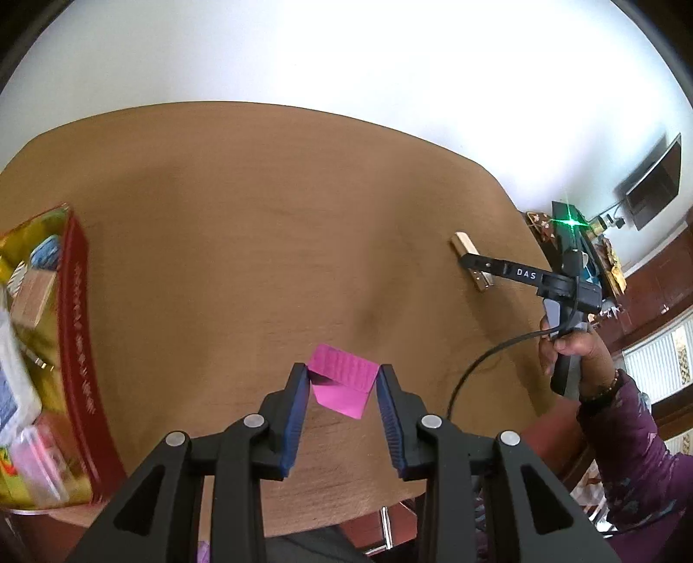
deeper object, the surface at (405, 72) vs the surface at (468, 123) = surface at (468, 123)
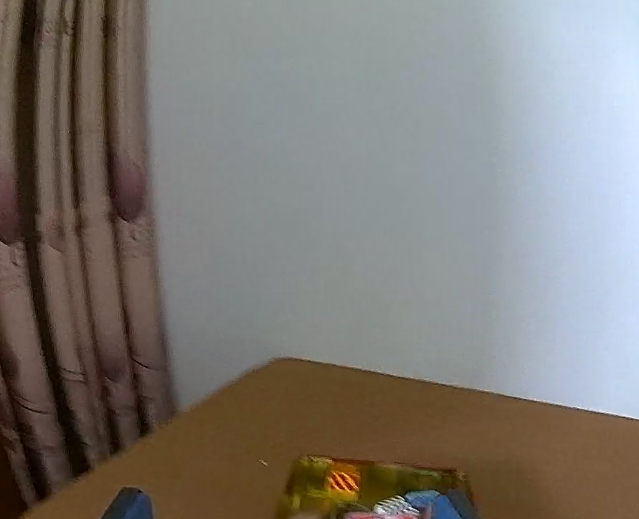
deeper object, the surface at (157, 293) vs the surface at (329, 127) = surface at (157, 293)
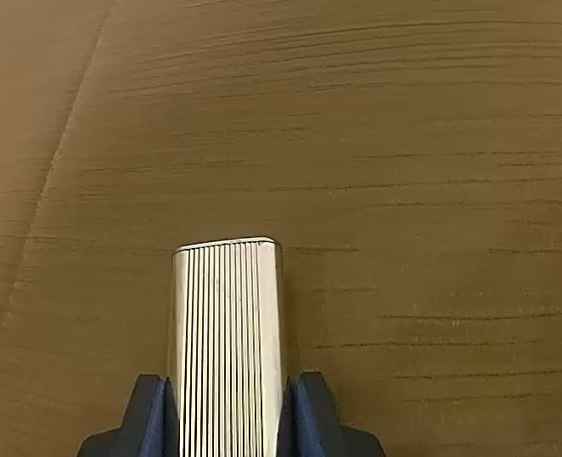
deeper object, the surface at (532, 335) vs the surface at (357, 217) = surface at (357, 217)
